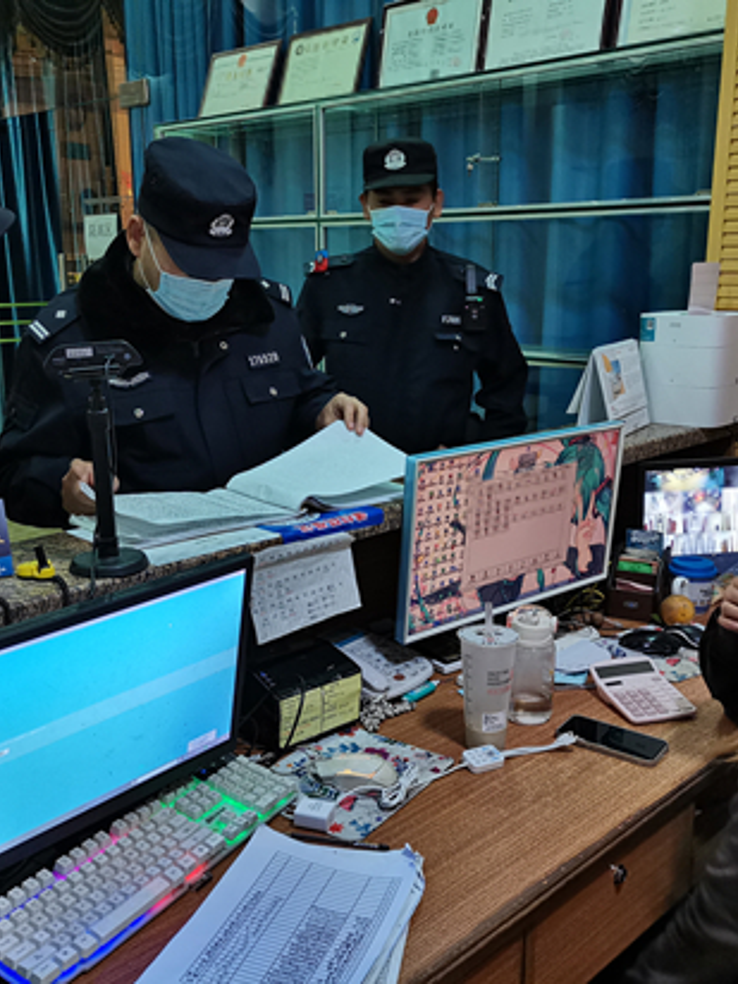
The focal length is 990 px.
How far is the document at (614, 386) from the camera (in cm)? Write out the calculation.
Edges: (624, 339), (625, 434)
True span ≈ 20.7 cm
Apparent span = sqrt((625 - 624)^2 + (434 - 339)^2) = 95 px
Distance from the camera = focal length * true span / apparent span = 990 * 20.7 / 95 = 215.7 cm
